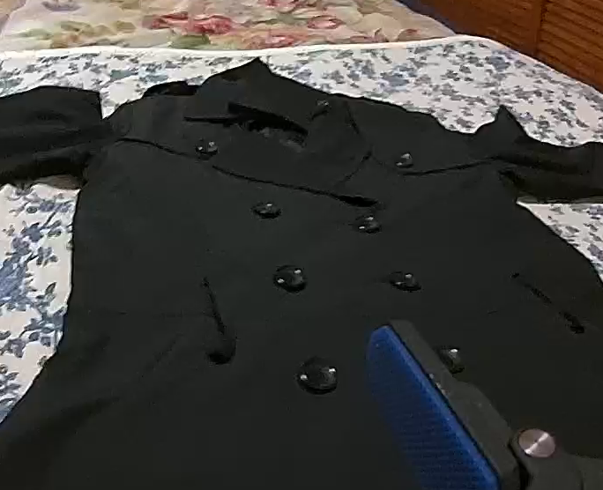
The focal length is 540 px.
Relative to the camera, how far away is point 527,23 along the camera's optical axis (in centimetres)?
119.5

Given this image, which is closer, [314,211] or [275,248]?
[275,248]

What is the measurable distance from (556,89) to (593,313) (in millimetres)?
557

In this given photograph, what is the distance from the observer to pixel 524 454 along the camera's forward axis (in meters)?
0.08

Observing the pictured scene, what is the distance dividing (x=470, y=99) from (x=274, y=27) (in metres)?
0.46

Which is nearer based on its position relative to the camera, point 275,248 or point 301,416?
point 301,416

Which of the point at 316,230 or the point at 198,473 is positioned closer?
the point at 198,473

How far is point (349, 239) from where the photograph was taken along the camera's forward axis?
0.44 meters

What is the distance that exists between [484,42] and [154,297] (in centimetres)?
88.8

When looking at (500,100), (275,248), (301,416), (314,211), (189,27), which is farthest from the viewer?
(189,27)

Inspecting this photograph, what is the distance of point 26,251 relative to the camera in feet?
1.16

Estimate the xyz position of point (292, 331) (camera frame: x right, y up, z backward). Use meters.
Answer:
(-0.004, -0.052, -0.327)

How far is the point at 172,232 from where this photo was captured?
390mm

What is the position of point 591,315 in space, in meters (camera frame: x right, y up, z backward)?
(0.237, -0.061, -0.394)

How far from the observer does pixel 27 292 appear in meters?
0.32

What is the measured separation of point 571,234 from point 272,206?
12.85 inches

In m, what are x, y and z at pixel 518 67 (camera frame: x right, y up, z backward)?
(0.401, 0.289, -0.879)

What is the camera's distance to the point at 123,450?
21.7 centimetres

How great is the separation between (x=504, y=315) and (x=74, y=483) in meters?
0.30

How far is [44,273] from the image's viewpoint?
340 mm

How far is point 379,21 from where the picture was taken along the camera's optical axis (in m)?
1.18

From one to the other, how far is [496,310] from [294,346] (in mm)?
163

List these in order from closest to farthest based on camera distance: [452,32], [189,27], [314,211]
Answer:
[314,211] < [189,27] < [452,32]
